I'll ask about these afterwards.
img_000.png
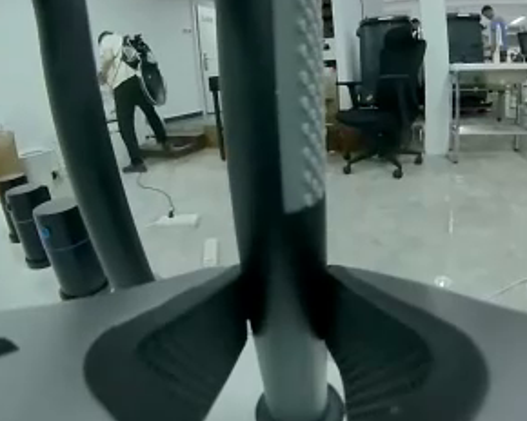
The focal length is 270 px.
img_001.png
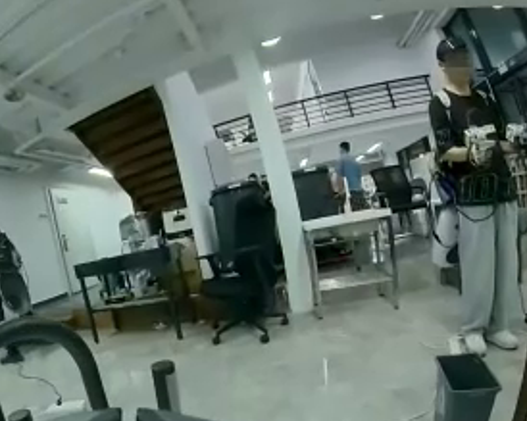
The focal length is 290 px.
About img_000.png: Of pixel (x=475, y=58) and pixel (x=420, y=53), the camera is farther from pixel (x=475, y=58).
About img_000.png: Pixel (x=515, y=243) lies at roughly 1.00m from the camera.
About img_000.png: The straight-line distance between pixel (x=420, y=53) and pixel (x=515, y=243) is 1.54m.
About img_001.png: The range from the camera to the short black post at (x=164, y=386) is 0.29m.
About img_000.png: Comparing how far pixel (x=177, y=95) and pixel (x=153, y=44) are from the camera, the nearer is pixel (x=153, y=44).
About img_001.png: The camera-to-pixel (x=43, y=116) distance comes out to 3.04m.
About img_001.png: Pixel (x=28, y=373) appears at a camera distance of 1.69m.
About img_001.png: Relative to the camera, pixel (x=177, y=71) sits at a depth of 3.08m.
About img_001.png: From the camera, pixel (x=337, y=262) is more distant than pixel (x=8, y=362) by 1.54m.
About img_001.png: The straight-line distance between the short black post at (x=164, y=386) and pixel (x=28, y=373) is 2.62m.
